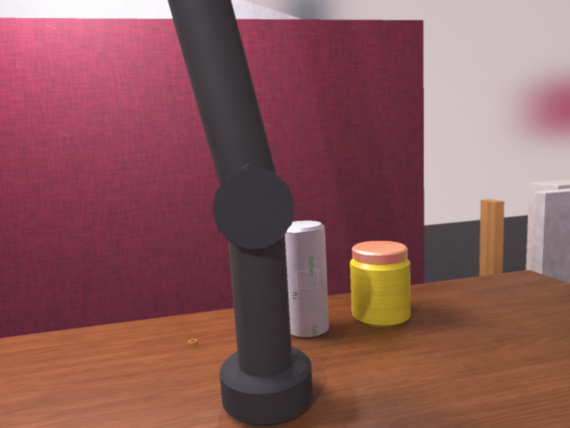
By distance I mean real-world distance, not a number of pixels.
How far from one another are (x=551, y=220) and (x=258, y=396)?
2.366 m

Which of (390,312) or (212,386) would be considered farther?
(390,312)

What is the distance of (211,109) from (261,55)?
63.8 cm

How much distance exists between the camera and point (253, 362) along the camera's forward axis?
0.337 meters

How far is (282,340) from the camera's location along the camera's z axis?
13.35 inches

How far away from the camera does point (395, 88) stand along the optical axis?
95.5 cm

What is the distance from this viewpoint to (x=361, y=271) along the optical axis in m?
0.489

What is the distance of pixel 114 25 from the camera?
81.8cm

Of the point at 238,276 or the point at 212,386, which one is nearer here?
the point at 238,276

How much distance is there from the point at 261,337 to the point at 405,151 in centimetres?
76.7

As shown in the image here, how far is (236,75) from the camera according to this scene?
303 millimetres

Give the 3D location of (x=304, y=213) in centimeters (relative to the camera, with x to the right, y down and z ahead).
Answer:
(4.6, -0.1, 95.4)

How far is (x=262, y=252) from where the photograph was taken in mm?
321

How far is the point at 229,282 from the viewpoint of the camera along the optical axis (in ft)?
3.085

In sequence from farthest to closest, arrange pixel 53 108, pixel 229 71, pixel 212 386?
pixel 53 108 > pixel 212 386 > pixel 229 71

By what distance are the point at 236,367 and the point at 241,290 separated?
0.077 m

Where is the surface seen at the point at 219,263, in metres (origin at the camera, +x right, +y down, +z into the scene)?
(-0.152, 0.114, 0.929)
